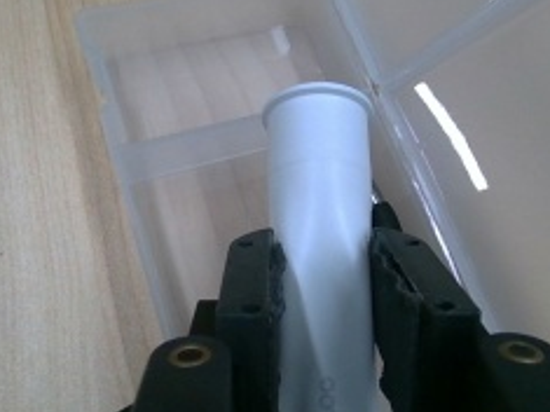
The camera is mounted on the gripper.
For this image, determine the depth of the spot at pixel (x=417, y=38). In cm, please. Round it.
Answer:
around 14 cm
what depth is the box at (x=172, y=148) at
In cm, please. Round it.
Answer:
around 15 cm
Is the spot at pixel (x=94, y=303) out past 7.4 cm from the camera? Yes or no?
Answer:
yes
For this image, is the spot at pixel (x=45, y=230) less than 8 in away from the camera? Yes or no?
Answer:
yes
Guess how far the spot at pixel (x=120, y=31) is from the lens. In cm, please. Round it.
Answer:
around 16 cm
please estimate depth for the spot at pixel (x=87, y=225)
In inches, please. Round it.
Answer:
around 5 in
